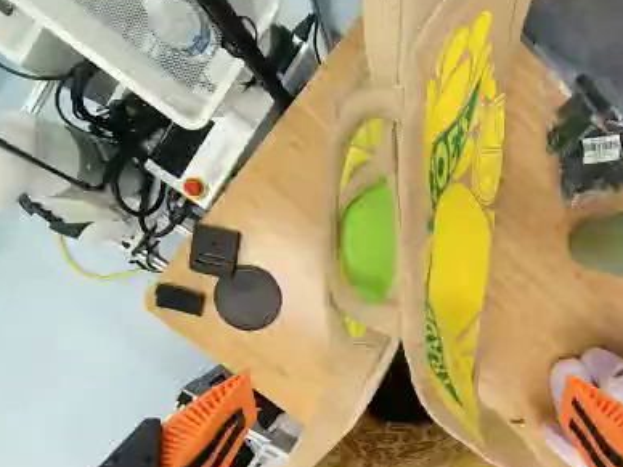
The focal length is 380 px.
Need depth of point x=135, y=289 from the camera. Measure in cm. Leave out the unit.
137.3

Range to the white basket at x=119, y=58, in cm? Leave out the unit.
62.5

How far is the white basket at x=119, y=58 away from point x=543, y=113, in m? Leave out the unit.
0.572

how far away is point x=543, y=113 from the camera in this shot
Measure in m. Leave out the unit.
0.497

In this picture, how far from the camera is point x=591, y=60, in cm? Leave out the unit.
47.2

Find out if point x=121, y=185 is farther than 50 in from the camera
No

